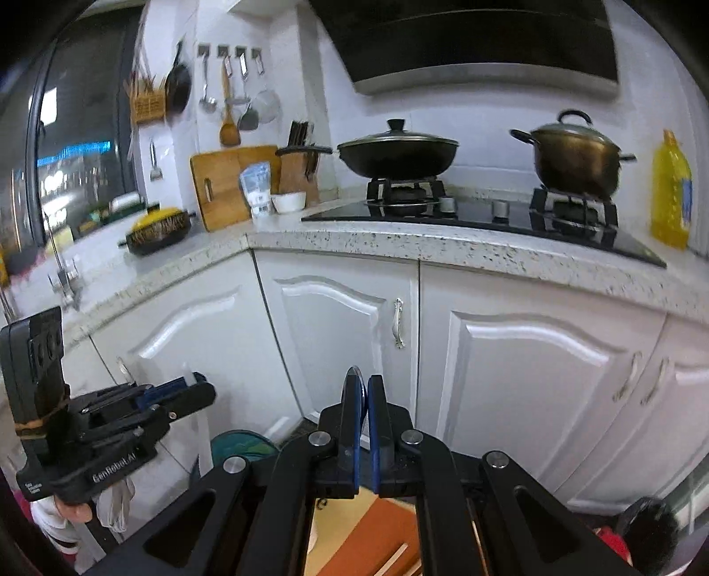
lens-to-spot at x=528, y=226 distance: 38 cm.
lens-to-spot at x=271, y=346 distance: 81 cm.
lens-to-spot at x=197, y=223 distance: 86 cm.
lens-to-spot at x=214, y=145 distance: 74 cm.
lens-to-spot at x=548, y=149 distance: 39 cm.
